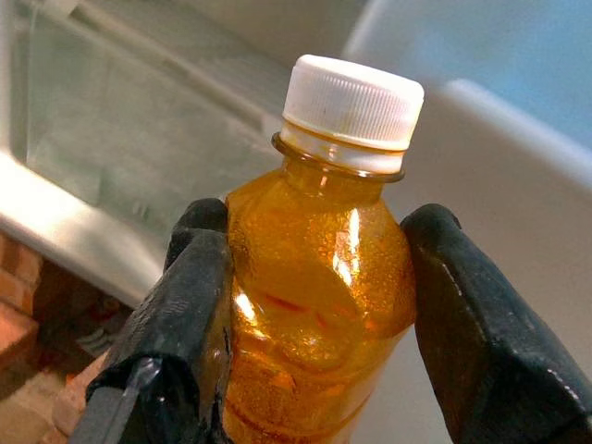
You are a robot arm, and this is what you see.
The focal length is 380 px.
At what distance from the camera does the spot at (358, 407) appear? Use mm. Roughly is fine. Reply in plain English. Its depth is about 94 mm.
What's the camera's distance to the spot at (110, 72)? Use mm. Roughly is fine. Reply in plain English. Estimated at 419 mm.
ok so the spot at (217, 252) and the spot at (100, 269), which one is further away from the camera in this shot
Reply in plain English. The more distant is the spot at (100, 269).
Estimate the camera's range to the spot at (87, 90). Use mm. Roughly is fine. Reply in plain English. Approximately 438 mm.
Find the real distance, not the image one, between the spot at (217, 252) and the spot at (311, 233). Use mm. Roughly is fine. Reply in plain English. I'd say 20 mm.
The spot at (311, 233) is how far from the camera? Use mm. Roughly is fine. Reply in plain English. Somewhere near 79 mm.
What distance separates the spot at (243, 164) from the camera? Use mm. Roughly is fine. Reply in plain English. Its depth is about 429 mm.
